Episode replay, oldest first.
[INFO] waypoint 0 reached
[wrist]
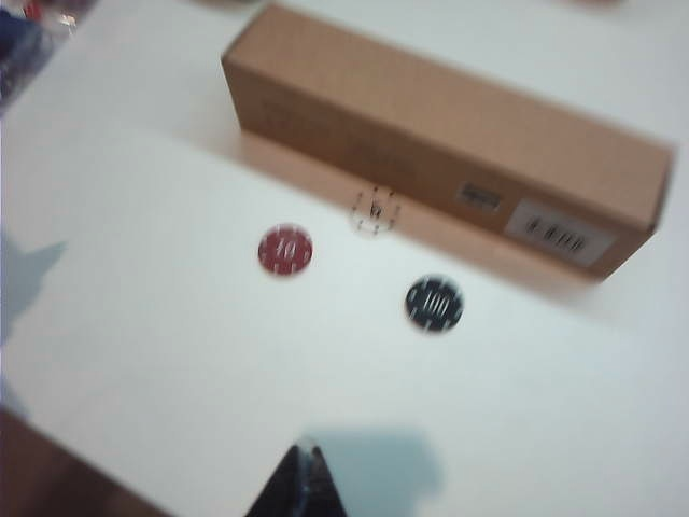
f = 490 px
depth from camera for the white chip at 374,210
Roughly 35.8 centimeters from the viewpoint.

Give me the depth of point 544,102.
30.8 centimeters, roughly.

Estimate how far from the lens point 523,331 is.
32.3 centimeters, roughly.

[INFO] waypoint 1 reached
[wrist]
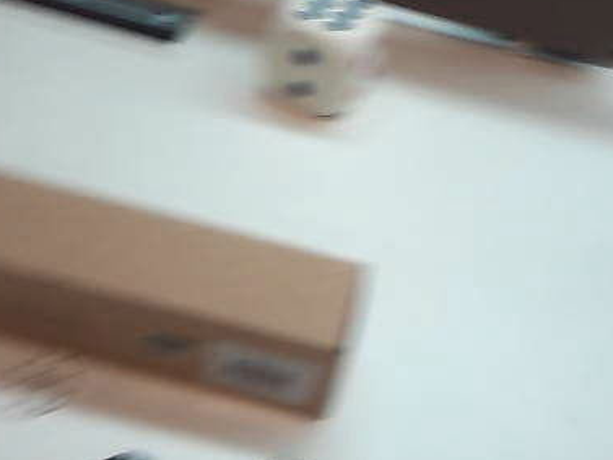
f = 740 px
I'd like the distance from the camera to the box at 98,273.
I'd estimate 41.0 centimeters.

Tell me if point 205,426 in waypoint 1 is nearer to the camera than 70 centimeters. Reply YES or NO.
YES

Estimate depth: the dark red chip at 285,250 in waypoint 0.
Around 34.6 centimeters.

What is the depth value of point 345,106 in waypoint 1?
I'd estimate 62.5 centimeters.

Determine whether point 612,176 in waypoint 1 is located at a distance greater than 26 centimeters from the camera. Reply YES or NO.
YES

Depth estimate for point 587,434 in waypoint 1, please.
Close to 45.7 centimeters.

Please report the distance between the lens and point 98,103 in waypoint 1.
Estimated at 60.6 centimeters.

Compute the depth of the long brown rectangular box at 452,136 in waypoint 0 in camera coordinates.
I'd say 30.0 centimeters.

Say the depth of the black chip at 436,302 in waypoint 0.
Somewhere near 33.0 centimeters.

